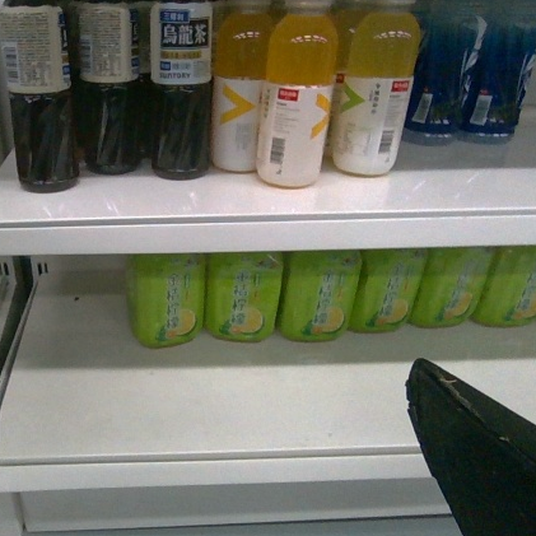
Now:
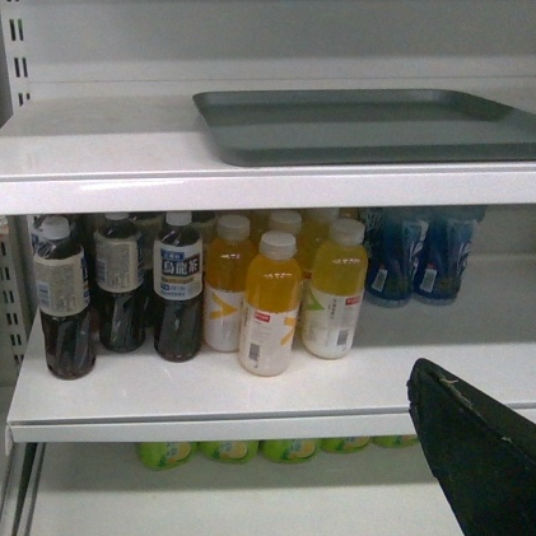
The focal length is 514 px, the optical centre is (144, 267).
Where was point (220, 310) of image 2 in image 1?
[234, 108]
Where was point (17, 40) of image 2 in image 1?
out of view
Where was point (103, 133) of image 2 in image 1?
out of view
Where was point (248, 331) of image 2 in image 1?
[270, 122]
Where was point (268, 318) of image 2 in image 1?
[295, 96]
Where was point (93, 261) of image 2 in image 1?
[76, 49]
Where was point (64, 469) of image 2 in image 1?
[46, 346]
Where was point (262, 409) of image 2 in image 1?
[289, 212]
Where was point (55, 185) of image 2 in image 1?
out of view
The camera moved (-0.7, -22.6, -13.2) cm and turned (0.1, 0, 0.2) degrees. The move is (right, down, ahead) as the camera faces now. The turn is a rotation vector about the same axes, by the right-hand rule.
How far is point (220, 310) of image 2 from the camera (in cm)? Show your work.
Same point in image 1: (234, 108)
Lens distortion: small
Without the rotation = (234, 108) rotated by (-0.1, 0, -0.2) degrees = (233, 109)
Parallax in y = 109 - 310 = -201 px
Pixels from centre = 109 - 267 = -158 px
Depth = (focal length * move down - pixels from centre * move ahead) / parallax = (514 * (-22.6) - (-158) * (-13.2)) / (-201) = (-11616.4 - 2085.6) / (-201) = -13702 / (-201) = 68.2 cm
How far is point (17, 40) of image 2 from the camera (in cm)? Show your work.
Same point in image 1: out of view, so can't triangulate
Depth by eye ~ 73.4 cm
